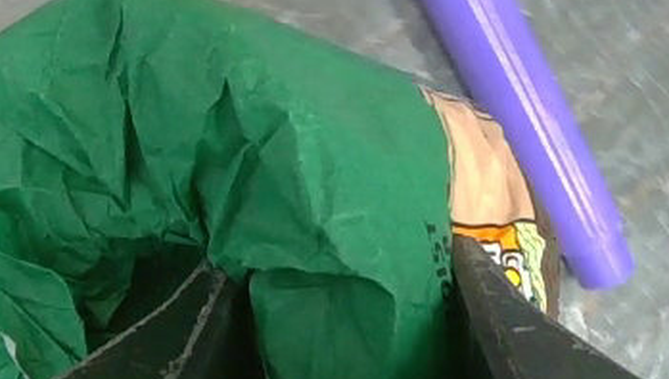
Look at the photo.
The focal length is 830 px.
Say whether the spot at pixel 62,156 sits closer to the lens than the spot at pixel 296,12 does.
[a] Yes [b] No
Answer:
[a] Yes
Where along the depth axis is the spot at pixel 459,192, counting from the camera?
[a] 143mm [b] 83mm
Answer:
[a] 143mm
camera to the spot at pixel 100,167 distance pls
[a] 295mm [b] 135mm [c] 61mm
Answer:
[b] 135mm
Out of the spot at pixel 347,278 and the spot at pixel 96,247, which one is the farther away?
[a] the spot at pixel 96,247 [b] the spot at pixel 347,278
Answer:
[a] the spot at pixel 96,247
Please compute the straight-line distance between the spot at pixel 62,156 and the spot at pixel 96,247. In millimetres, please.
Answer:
16mm.
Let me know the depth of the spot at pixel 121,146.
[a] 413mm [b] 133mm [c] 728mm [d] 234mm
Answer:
[b] 133mm
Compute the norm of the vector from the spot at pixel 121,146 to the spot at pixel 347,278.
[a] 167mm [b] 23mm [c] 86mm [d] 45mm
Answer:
[d] 45mm
